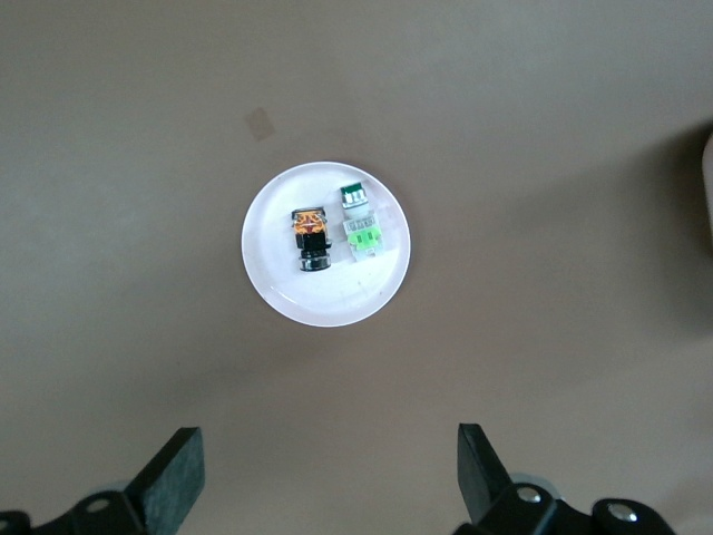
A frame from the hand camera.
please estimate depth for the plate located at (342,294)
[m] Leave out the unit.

0.504

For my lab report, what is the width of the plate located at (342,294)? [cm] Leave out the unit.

18.5

